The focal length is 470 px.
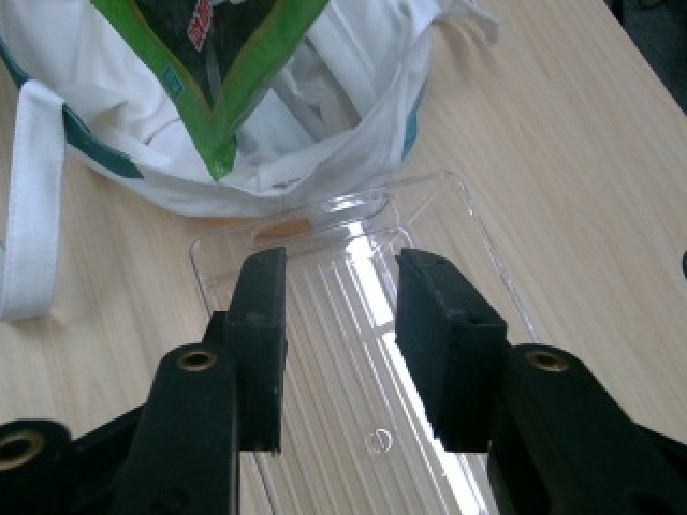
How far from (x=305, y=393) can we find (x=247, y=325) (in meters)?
0.22

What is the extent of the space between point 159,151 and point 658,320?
1.246 ft

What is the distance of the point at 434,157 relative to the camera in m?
0.37

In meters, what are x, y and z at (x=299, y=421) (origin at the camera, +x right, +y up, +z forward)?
(-0.027, -0.098, 0.278)

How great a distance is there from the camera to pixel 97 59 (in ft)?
1.00

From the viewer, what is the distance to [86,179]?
294mm

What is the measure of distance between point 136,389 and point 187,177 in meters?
0.13

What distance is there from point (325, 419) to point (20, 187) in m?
0.21

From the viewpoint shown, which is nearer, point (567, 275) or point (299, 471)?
point (299, 471)

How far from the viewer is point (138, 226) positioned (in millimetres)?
293

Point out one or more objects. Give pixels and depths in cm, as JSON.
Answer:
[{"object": "bag", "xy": [127, 119], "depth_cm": 30.1}, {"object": "ribbed tray", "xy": [363, 355], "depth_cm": 30.1}]

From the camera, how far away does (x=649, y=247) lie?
389 millimetres

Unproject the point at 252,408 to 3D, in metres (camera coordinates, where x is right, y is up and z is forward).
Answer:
(-0.015, -0.024, 0.074)

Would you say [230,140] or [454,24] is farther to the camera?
[454,24]

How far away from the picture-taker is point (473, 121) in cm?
38.9

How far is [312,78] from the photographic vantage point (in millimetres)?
335

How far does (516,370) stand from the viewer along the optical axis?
0.07 metres

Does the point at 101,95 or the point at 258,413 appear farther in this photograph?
the point at 101,95
